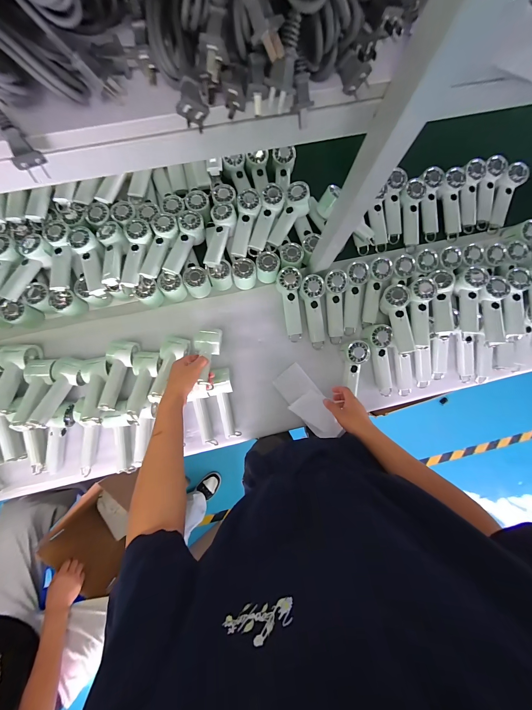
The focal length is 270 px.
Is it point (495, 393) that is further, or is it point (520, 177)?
point (495, 393)

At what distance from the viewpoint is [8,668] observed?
0.674m

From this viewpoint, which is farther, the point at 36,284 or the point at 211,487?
the point at 211,487

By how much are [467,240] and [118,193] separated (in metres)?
1.002

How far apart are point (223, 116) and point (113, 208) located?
1.882 ft

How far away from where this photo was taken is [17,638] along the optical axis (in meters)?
0.715

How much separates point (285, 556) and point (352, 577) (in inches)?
3.13

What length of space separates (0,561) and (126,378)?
28.24 inches

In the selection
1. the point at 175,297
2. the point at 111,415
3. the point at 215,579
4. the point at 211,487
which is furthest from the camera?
the point at 211,487

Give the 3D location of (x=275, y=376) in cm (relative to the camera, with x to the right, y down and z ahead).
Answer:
(2.7, 5.8, 73.3)

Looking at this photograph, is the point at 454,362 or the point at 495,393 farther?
the point at 495,393

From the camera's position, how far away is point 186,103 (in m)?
0.245

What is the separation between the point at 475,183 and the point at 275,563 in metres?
1.043

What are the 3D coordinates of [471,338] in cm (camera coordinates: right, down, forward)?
(54.7, -4.3, 70.9)

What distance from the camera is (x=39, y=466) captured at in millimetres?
642

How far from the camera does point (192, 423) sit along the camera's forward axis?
0.705 metres

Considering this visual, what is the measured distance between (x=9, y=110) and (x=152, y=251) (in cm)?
42.2

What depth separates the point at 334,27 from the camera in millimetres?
232

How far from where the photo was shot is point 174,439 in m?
0.468

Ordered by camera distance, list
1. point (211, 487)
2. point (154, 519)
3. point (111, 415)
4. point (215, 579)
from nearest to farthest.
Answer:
point (215, 579)
point (154, 519)
point (111, 415)
point (211, 487)

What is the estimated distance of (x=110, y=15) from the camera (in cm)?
26.5

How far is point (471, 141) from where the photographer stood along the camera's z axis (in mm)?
704

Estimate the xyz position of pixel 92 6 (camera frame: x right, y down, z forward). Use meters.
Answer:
(-0.168, -0.336, 0.257)
